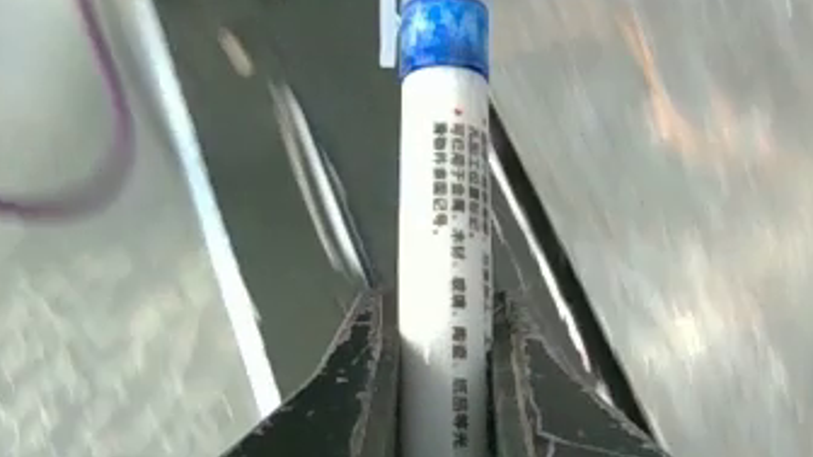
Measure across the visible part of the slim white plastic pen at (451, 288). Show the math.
Actual span ≈ 1.1 cm
Opposite edges: (399, 290), (491, 288)
Apparent span = sqrt((491 - 399)^2 + (290 - 288)^2) = 92 px
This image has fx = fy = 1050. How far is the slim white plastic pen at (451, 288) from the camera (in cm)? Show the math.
Depth = focal length * actual span / apparent span = 1050 * 1.1 / 92 = 12.6 cm
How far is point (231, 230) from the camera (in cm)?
38.4
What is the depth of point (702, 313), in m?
0.266
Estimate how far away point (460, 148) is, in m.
0.129
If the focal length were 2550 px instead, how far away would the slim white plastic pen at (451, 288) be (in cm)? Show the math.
Depth = focal length * actual span / apparent span = 2550 * 1.1 / 92 = 30.5 cm
